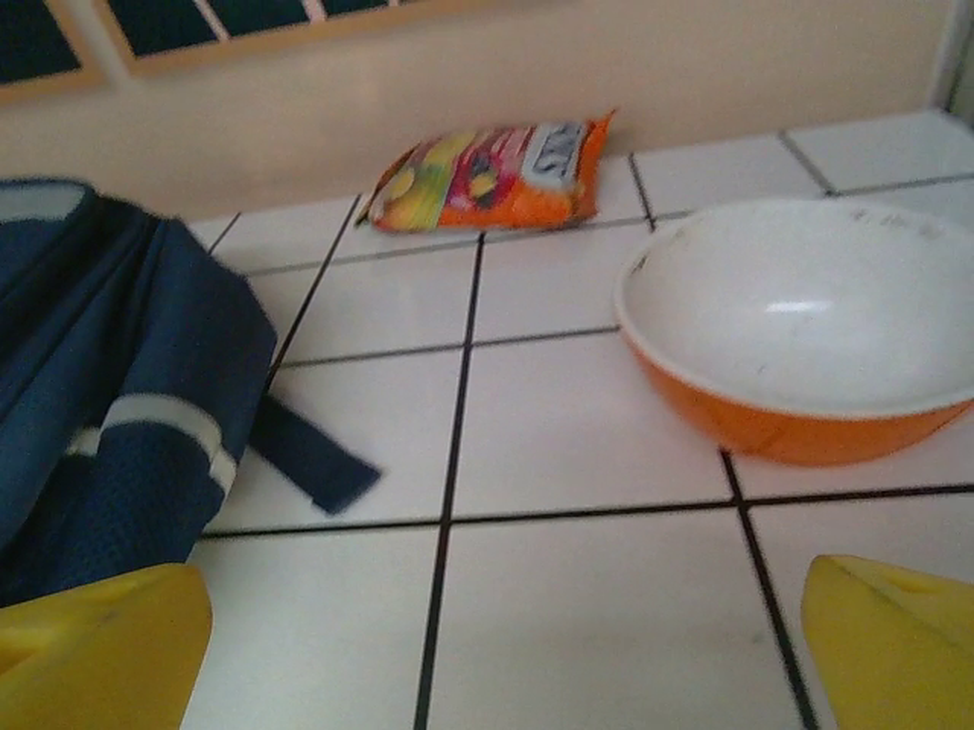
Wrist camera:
> Is the snack packet at (487, 178) higher or lower than the gripper's aim point in the wrist camera, and by what distance, in millimeters? Count up as positive.
15
> State whether the orange-and-white bowl at (807, 350) appears left or right of the gripper.
right
> What advance is still needed to bring the fingertips level with the snack packet at (487, 178), in millimeters?
305
> gripper pushed 89 mm where it points... still short of the orange-and-white bowl at (807, 350)? (Y/N)
Y
